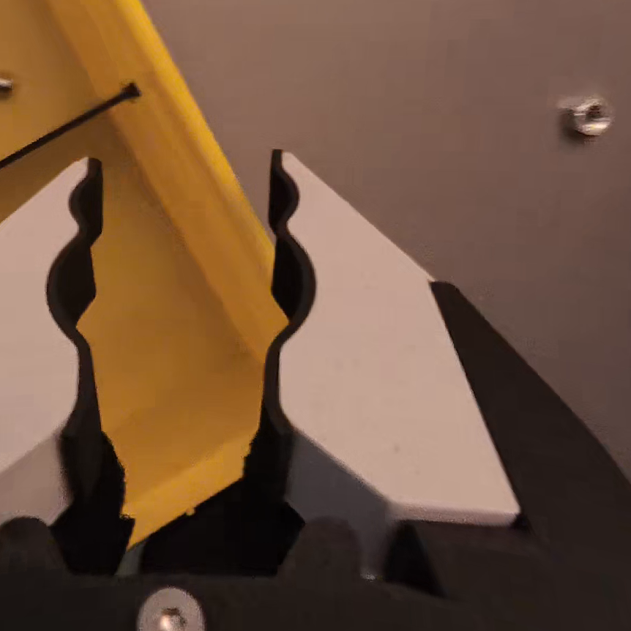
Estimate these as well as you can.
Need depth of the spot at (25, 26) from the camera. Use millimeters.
194

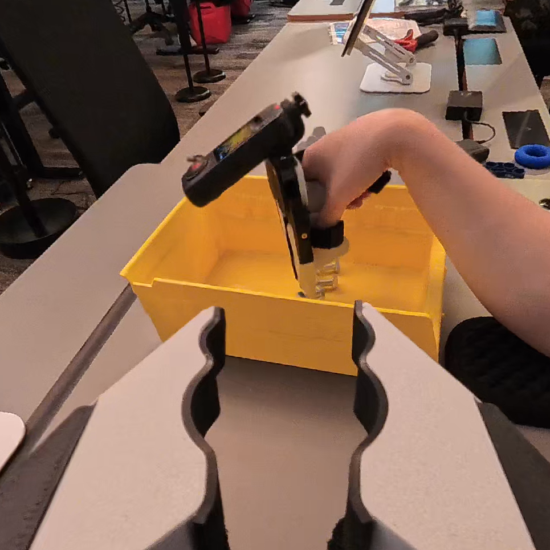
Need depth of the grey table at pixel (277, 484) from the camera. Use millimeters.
356

